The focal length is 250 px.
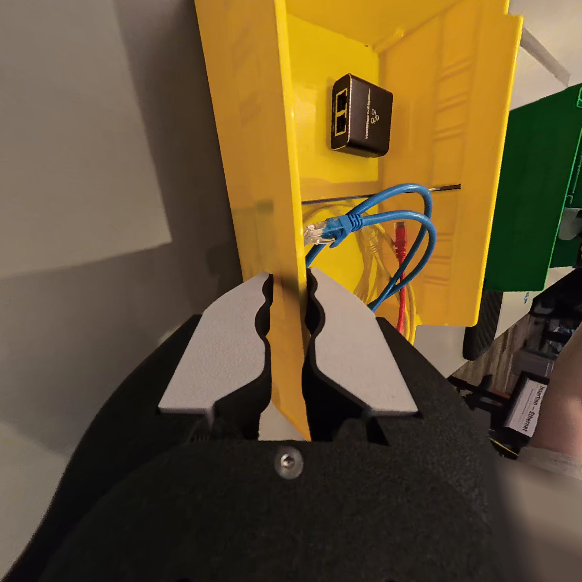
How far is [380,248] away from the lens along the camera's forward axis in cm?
28.5

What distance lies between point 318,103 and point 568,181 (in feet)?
1.252

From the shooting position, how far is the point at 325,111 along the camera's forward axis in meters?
0.213

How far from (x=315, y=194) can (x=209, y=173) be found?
9.4 centimetres

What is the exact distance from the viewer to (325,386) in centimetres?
6.9

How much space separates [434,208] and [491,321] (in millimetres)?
442

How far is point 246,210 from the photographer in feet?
0.513

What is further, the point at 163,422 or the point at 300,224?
the point at 300,224

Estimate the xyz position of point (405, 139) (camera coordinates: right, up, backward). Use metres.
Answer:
(0.115, 0.153, -0.246)

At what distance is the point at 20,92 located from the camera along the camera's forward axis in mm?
119

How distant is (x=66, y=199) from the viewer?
136 millimetres

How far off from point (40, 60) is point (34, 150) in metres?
0.042

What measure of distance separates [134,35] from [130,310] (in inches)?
6.27

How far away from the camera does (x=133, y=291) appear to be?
16.3 centimetres

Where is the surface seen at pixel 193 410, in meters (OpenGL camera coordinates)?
(-0.025, -0.030, -0.062)

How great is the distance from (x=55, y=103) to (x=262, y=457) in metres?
0.189

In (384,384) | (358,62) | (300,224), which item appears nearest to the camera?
(384,384)

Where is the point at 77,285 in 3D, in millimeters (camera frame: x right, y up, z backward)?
(-127, 4, -147)

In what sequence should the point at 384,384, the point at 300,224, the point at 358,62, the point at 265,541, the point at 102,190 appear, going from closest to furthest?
1. the point at 265,541
2. the point at 384,384
3. the point at 300,224
4. the point at 102,190
5. the point at 358,62

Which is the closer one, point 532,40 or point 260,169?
point 260,169

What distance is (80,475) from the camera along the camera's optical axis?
51mm

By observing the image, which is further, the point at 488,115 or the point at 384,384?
the point at 488,115

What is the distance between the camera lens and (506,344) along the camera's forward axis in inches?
129.71
